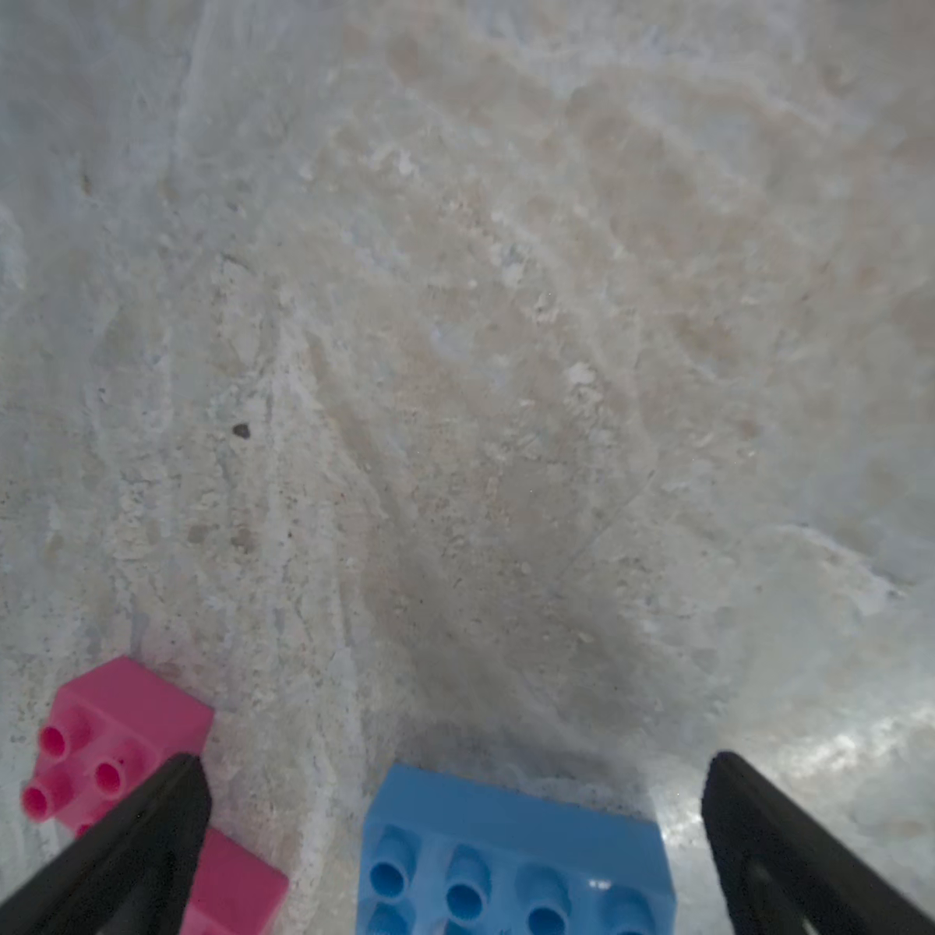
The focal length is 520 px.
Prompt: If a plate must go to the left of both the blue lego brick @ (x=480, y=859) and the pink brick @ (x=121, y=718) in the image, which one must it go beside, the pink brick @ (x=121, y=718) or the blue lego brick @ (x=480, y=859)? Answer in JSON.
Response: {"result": "the pink brick"}

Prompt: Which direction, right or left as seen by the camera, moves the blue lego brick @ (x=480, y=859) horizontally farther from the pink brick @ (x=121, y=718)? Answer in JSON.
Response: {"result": "right"}

